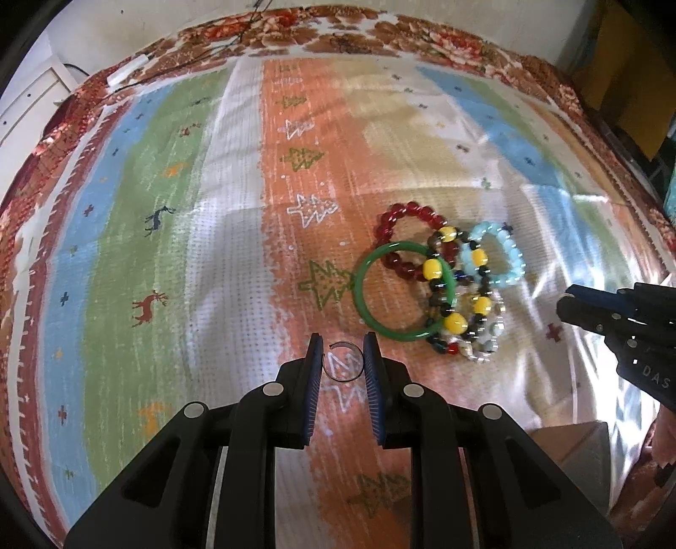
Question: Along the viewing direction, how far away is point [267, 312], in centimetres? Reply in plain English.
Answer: In this image, the depth of point [267, 312] is roughly 17 cm.

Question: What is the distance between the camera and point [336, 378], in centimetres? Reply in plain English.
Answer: Along the camera's viewing axis, point [336, 378] is 15 cm out.

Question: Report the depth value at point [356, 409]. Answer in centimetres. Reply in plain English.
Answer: In this image, the depth of point [356, 409] is roughly 14 cm.

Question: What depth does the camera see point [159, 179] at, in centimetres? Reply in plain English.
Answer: The distance from the camera to point [159, 179] is 21 cm.

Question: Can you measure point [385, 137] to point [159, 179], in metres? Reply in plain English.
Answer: A string stretched from point [385, 137] to point [159, 179] would measure 0.25 m.

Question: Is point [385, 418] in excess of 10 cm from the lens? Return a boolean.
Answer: false

